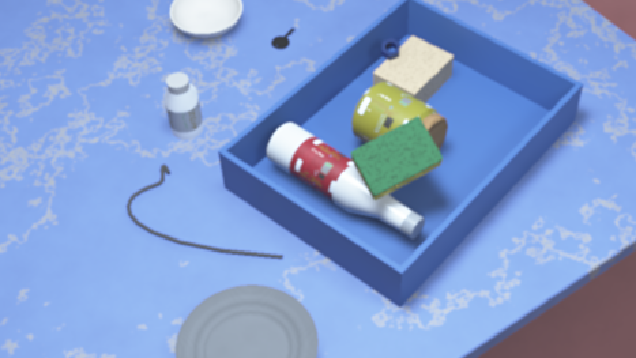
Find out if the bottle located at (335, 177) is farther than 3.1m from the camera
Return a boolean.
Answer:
False
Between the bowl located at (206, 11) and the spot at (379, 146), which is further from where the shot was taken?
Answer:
The bowl located at (206, 11)
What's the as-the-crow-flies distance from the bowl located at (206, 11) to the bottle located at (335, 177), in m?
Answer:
0.44m
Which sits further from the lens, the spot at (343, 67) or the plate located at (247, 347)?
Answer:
The spot at (343, 67)
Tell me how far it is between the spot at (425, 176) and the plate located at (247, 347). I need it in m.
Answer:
0.35m
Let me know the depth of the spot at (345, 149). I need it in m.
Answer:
1.37m
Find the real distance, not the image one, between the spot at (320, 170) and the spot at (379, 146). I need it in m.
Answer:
0.10m
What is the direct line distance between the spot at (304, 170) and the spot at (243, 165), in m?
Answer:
0.08m
